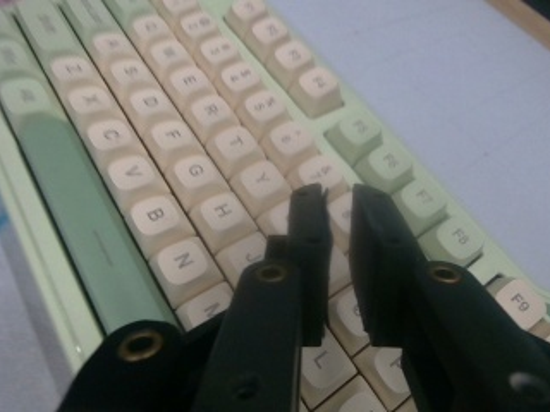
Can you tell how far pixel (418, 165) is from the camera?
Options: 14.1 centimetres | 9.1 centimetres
14.1 centimetres
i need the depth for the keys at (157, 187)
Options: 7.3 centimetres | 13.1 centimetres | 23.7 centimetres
13.1 centimetres
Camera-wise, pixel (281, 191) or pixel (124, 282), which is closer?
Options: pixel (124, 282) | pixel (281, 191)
pixel (124, 282)
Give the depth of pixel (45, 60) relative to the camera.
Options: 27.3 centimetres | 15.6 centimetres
15.6 centimetres
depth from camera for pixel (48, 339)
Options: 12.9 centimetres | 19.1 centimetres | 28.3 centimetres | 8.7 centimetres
12.9 centimetres
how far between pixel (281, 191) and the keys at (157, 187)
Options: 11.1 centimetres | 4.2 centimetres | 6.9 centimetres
4.2 centimetres
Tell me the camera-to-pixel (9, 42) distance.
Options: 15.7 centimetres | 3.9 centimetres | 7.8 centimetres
15.7 centimetres
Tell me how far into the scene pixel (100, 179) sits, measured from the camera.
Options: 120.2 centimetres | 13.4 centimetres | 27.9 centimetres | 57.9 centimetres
13.4 centimetres
